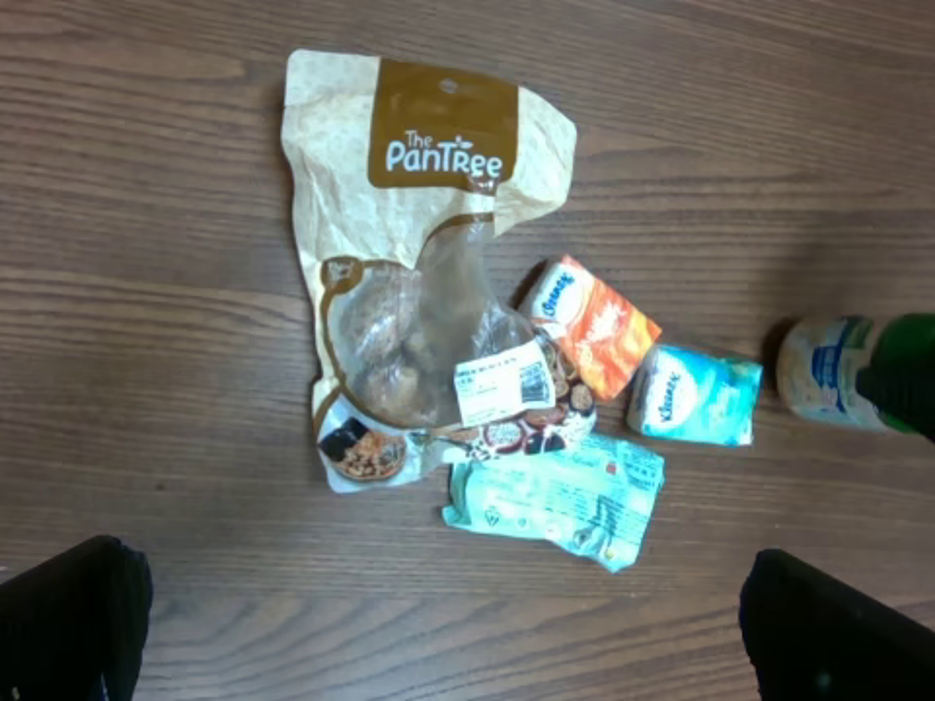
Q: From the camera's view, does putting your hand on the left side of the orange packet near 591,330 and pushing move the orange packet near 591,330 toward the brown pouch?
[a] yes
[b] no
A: b
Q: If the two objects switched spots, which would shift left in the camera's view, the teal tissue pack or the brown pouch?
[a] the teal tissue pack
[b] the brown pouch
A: a
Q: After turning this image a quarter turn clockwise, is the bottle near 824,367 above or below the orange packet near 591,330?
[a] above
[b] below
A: b
